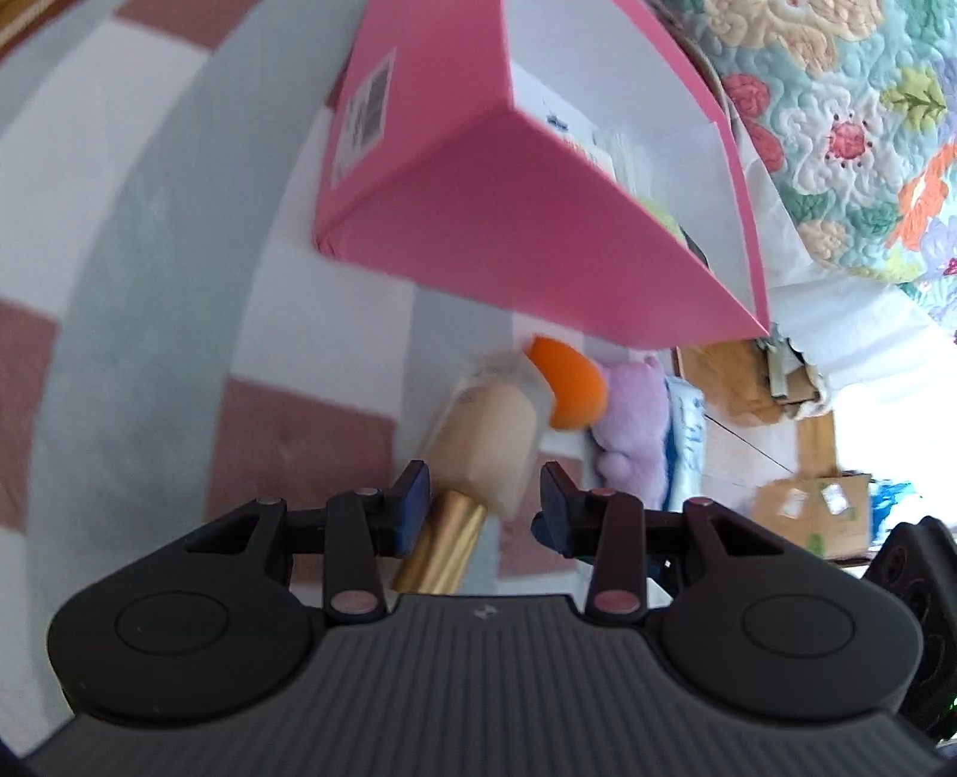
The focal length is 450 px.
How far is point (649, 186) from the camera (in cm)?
35.6
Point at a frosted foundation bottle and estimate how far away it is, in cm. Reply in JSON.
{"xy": [483, 443], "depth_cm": 14.7}
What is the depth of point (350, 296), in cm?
17.5
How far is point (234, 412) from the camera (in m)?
0.13
